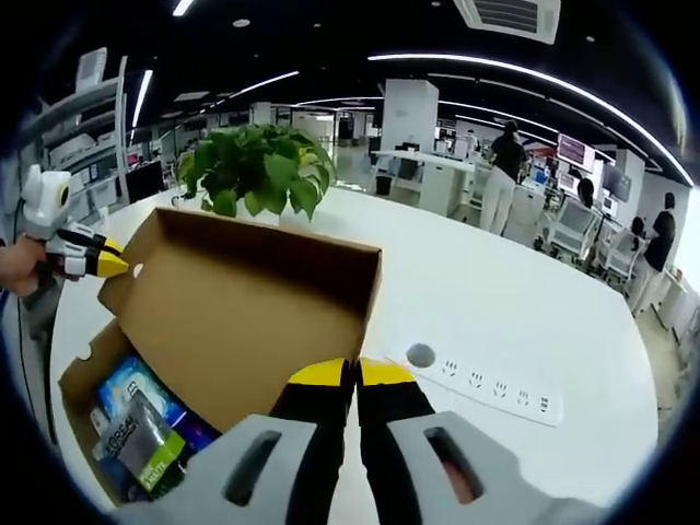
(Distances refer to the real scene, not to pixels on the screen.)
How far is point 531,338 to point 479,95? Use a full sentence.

The actual distance between point 531,338 and point 479,95 is close to 6027mm.

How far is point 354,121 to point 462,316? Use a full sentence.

The actual distance between point 354,121 and point 462,316 is close to 6052mm.

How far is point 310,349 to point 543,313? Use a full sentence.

The actual distance between point 310,349 and point 543,313 is close to 466mm.

